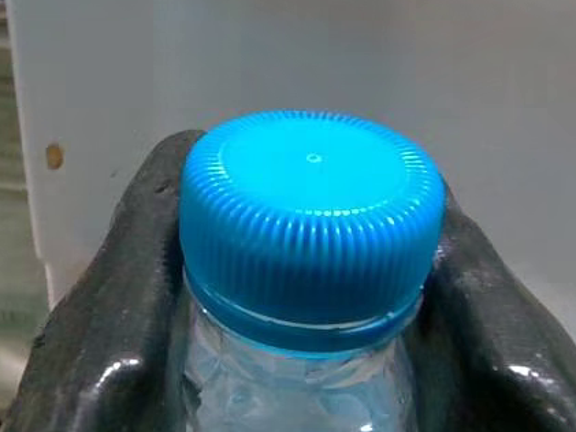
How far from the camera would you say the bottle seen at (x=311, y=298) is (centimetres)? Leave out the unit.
6.0

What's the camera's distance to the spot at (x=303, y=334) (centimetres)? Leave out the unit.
6.2

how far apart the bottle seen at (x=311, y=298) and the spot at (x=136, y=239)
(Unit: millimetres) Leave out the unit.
23

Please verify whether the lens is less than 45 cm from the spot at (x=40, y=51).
Yes.

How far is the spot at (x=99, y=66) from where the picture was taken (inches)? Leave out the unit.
9.8

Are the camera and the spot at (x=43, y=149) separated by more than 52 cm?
No.

